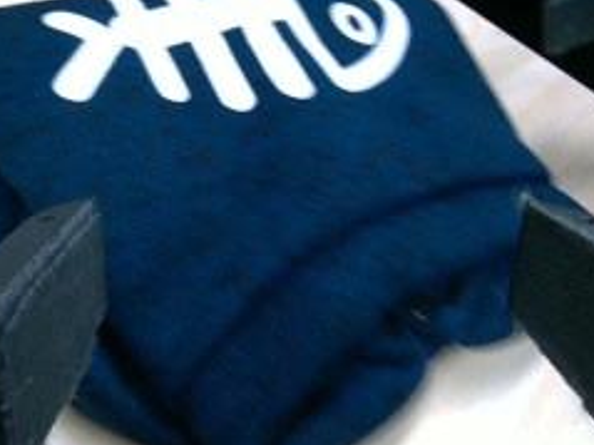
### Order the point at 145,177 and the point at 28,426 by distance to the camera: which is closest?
point at 28,426

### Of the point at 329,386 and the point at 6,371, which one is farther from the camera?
point at 329,386

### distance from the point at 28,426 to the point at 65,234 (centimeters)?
2.7

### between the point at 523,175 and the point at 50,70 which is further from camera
point at 523,175

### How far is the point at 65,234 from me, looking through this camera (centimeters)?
8.0

